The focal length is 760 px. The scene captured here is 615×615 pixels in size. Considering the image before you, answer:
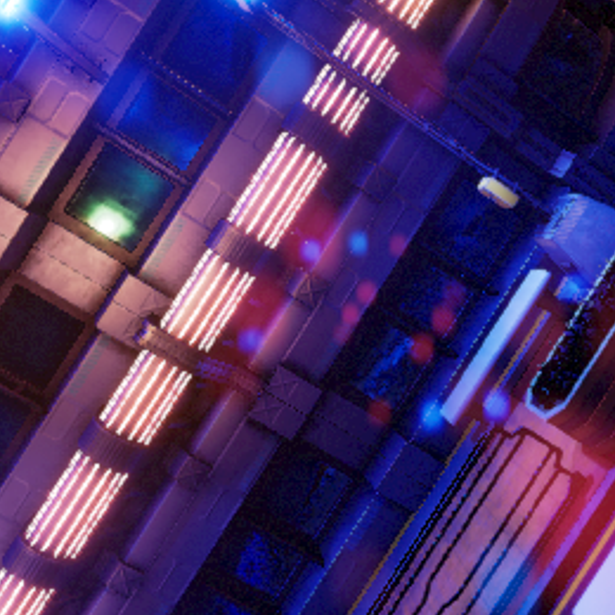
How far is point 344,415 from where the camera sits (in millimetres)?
11797

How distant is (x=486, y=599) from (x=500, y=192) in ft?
16.8

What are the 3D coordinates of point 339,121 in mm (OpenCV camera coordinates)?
(479, -2469, 10130)

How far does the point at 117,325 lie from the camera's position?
10.9 meters

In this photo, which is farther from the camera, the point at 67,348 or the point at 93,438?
the point at 67,348

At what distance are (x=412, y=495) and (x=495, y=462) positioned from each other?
189cm

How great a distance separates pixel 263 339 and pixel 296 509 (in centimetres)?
300

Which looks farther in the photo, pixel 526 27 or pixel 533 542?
pixel 526 27

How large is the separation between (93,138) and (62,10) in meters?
1.69

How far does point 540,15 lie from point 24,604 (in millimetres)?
11105

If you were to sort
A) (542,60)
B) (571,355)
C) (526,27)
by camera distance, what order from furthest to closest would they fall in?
(542,60) > (526,27) > (571,355)

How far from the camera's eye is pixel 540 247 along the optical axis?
11.3m

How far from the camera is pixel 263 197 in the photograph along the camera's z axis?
33.3 ft

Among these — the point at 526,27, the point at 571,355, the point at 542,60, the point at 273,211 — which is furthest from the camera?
the point at 542,60

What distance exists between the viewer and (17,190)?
10.8 meters

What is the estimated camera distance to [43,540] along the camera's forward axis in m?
10.5

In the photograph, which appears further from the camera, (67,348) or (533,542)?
(67,348)

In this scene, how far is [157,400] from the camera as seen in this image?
34.0ft

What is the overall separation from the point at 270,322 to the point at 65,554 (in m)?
4.17

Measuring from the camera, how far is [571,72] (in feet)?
39.5

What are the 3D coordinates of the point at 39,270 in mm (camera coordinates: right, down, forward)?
(-3749, -515, 11314)

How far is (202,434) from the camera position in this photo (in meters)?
11.3

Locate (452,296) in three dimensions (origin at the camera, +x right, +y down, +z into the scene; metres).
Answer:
(2.39, -0.17, 12.00)
